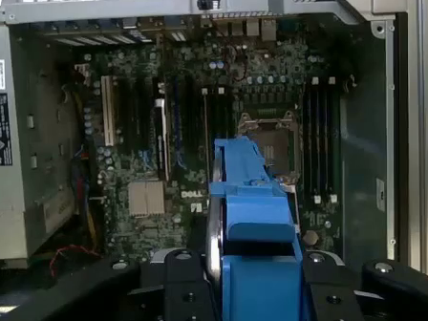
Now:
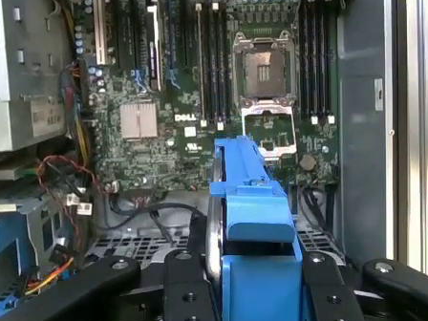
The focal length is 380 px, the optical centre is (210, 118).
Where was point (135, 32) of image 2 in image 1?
[142, 114]
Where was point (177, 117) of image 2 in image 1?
[183, 194]
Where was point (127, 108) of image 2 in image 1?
[135, 185]
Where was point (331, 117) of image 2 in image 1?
[333, 196]
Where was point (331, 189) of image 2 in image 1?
hidden
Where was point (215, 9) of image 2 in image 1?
[221, 93]
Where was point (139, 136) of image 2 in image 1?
[147, 212]
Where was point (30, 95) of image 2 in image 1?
[43, 196]
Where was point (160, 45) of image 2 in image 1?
[168, 137]
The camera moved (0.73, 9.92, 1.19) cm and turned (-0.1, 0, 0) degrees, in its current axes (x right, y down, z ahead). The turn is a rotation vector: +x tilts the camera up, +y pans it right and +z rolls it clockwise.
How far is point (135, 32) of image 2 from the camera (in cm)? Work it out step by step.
Same point in image 1: (142, 114)
Lens distortion: small
Without the rotation = (142, 114) rotated by (0.1, 0, 0) degrees = (142, 113)
Parallax in y = 113 - 32 = 81 px
Pixels from centre = 113 - 118 = -5 px
Depth = (focal length * move down - pixels from centre * move ahead) / parallax = (380 * 9.92 - (-5) * 1.19) / 81 = (3769.6 - (-5.95)) / 81 = 3775.55 / 81 = 46.6 cm
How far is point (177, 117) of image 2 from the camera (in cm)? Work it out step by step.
Same point in image 1: (183, 194)
Lens distortion: small
Without the rotation = (183, 194) rotated by (0.1, 0, 0) degrees = (183, 193)
Parallax in y = 193 - 117 = 76 px
Pixels from centre = 193 - 118 = 75 px
Depth = (focal length * move down - pixels from centre * move ahead) / parallax = (380 * 9.92 - 75 * 1.19) / 76 = (3769.6 - 89.25) / 76 = 3680.35 / 76 = 48.4 cm
